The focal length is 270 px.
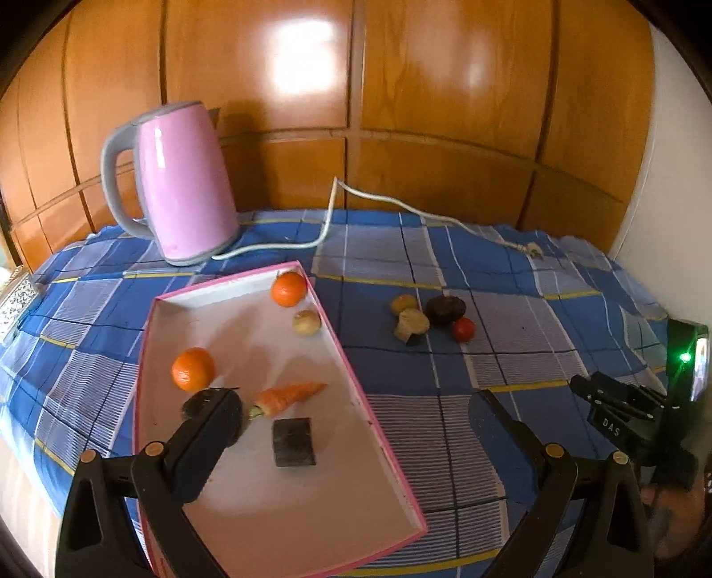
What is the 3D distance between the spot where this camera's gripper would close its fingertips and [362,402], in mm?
67

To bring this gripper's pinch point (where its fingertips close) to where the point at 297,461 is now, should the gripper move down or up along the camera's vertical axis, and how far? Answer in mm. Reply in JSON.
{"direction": "down", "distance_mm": 64}

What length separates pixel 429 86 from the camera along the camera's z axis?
336 mm

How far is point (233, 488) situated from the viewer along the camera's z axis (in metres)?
0.155

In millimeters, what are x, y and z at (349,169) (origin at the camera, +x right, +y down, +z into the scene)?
(-8, -262, 462)

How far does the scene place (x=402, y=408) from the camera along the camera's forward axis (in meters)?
0.219

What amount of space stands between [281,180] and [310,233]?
152 millimetres

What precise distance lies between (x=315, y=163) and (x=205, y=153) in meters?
0.216

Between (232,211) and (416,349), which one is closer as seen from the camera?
(416,349)

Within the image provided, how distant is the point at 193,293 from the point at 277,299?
107 mm

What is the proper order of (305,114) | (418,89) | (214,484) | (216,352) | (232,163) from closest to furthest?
1. (214,484)
2. (216,352)
3. (418,89)
4. (305,114)
5. (232,163)

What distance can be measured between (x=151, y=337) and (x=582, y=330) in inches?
21.87

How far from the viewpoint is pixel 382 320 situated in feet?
0.972

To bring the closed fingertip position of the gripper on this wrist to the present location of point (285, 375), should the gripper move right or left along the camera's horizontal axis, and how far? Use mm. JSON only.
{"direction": "left", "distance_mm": 59}

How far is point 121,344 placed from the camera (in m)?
0.246

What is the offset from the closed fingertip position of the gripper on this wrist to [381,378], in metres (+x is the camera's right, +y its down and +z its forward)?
(0.026, 0.027, 0.111)

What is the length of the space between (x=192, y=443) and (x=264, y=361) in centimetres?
17.9

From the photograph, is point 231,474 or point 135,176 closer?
point 231,474

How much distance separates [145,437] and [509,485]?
9.69 inches

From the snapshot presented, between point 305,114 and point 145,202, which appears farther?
point 305,114

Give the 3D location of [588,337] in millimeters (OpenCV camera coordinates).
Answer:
(343, 40, 288)

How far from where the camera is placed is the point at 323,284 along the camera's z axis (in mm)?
330

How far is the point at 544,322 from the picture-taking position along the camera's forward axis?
0.308m

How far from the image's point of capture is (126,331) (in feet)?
0.857

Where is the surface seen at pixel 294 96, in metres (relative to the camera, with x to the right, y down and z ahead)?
(-0.102, -0.371, 0.359)

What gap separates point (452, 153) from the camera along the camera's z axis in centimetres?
42.5

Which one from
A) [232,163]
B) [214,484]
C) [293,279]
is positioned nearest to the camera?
[214,484]
